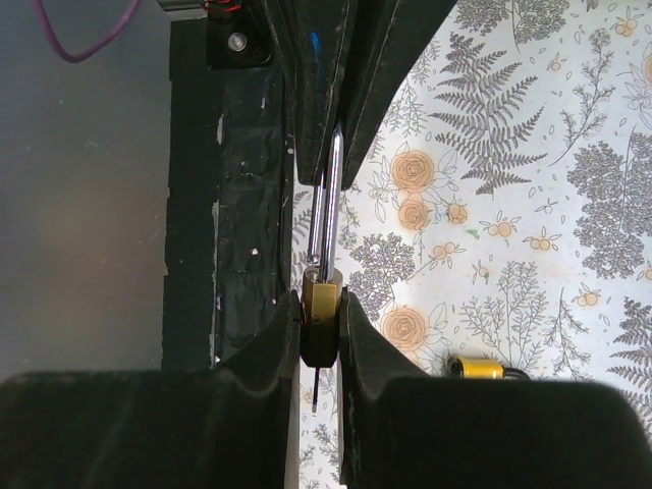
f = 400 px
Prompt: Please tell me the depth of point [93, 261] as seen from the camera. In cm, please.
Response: 42.2

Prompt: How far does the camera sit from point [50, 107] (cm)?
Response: 44.0

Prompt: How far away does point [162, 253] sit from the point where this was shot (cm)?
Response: 41.0

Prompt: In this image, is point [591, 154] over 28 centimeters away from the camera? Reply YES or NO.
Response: YES.

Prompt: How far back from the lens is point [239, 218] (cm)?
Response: 39.9

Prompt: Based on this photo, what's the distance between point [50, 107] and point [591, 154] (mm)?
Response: 555

